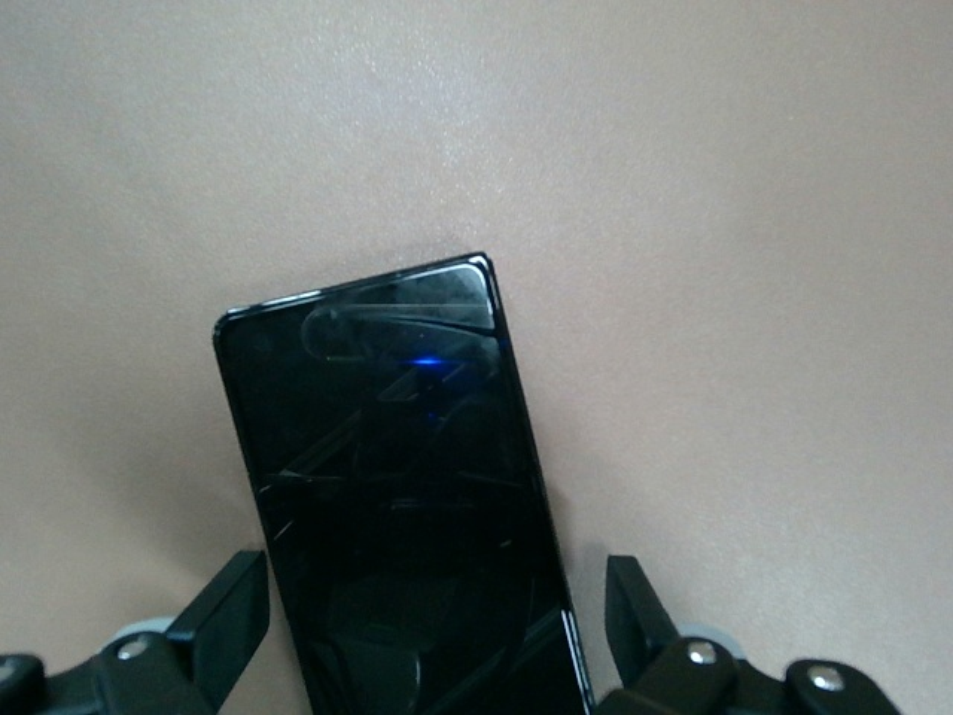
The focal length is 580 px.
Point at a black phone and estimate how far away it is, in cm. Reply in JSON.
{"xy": [375, 393], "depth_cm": 14.1}
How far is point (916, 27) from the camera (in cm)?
16.0
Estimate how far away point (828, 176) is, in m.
0.16
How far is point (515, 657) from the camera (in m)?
0.15
